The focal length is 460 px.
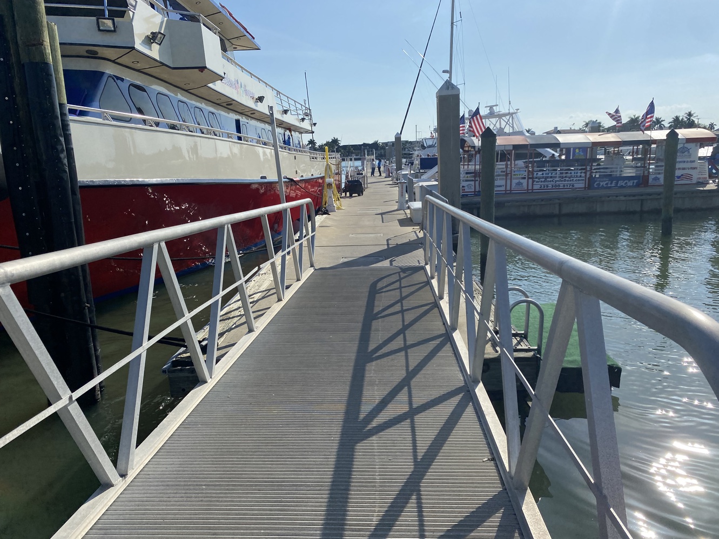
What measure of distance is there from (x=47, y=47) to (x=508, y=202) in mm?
19577

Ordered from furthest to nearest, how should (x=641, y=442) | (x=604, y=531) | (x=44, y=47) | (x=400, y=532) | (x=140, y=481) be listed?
1. (x=641, y=442)
2. (x=44, y=47)
3. (x=140, y=481)
4. (x=400, y=532)
5. (x=604, y=531)

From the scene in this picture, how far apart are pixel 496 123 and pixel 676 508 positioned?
138 ft

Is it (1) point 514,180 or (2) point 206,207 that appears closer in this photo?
(2) point 206,207

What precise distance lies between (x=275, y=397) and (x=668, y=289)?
1086 cm

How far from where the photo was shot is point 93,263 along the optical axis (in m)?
7.71

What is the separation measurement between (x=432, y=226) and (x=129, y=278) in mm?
5645

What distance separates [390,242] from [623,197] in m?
16.7

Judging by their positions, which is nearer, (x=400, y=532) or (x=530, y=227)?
(x=400, y=532)

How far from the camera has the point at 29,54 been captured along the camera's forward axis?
393 cm

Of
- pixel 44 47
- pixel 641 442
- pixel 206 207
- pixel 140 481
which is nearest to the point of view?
pixel 140 481

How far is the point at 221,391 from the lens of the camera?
3.31 meters

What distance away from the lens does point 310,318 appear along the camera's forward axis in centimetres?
493

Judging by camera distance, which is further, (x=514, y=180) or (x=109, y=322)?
(x=514, y=180)

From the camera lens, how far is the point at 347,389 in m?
3.26

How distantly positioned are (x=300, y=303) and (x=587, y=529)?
11.6 ft

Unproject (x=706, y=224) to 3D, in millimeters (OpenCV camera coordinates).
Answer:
(14678, -1906, 19578)

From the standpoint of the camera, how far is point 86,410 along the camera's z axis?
4758 millimetres

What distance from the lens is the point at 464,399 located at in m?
3.03

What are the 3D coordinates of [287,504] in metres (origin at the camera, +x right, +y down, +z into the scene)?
(-0.33, 1.09, 2.15)

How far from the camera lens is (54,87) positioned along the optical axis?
13.5 ft

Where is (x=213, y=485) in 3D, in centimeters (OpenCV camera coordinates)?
(-72, 107, 230)

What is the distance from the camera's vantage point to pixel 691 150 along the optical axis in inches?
919
